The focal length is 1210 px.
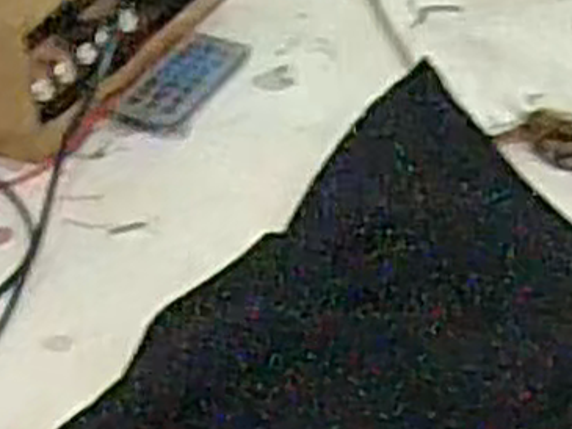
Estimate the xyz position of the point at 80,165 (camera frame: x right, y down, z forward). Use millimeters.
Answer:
(-98, -23, 574)

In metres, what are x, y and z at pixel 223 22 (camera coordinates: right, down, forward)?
(-0.035, -0.107, 0.684)

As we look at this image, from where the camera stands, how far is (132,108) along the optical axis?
1.989ft

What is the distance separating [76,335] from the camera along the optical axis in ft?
1.633

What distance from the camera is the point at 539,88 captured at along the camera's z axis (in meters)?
0.568

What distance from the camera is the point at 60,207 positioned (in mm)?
552

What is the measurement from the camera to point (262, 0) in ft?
2.300

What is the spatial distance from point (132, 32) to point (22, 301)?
192 mm

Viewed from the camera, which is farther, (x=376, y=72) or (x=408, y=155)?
(x=376, y=72)

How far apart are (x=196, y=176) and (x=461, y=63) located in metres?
0.143

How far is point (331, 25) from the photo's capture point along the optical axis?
0.664 metres

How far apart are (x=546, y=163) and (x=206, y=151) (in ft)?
0.531

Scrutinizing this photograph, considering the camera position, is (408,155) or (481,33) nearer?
(408,155)

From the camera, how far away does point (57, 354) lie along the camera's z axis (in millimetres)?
488

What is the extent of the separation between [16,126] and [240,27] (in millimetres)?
160

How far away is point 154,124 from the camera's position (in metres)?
0.602

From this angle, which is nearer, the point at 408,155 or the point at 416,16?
the point at 408,155

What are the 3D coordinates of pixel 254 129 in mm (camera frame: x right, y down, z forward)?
(-16, -42, 602)

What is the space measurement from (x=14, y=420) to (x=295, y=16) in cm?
31.3

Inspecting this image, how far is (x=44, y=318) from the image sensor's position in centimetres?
50.1

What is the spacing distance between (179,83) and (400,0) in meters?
0.130
